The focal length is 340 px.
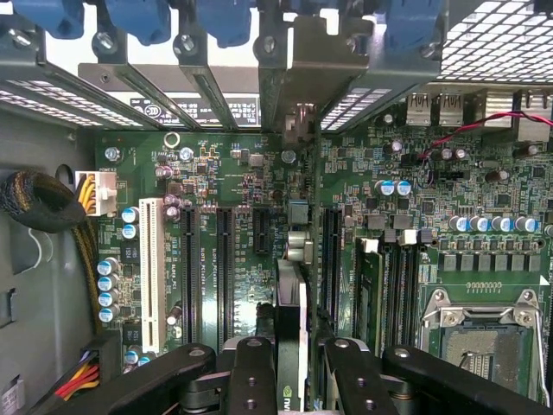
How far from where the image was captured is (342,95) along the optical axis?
0.363ft

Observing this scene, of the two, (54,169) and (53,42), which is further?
(54,169)

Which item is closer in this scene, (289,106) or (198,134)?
(289,106)

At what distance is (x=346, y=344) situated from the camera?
105 millimetres

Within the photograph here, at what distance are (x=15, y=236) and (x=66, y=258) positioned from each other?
3.8 centimetres

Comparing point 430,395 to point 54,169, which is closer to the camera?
point 430,395

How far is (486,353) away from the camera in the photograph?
208 mm

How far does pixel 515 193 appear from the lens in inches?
7.95

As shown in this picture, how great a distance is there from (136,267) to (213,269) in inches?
1.75

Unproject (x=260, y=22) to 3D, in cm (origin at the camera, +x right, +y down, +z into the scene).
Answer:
(-0.4, -4.7, 8.4)

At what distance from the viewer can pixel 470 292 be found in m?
0.205

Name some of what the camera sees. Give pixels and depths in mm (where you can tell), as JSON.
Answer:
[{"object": "motherboard", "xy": [483, 174], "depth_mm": 201}, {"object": "gpu", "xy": [292, 302]}]

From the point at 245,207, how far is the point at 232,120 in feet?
0.173

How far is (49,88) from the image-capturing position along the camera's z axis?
4.21 inches

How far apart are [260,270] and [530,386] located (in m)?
0.184

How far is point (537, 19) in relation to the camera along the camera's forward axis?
9.7cm

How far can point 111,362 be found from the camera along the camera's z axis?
0.187 meters

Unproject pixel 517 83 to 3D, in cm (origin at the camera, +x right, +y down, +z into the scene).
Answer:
(11.4, -6.1, 15.9)
